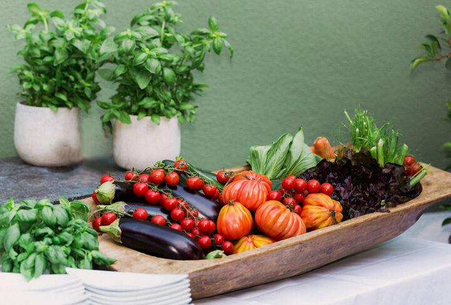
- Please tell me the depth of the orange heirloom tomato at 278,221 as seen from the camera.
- Roughly 128.4cm from the viewpoint.
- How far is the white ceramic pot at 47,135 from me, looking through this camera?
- Its depth is about 173.6cm.
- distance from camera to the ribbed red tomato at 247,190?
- Depth: 135.7cm.
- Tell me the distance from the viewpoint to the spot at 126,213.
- I'd say 129.5cm.
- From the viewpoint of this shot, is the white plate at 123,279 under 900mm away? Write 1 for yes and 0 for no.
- 0
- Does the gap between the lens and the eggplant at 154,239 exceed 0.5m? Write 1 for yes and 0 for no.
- 1
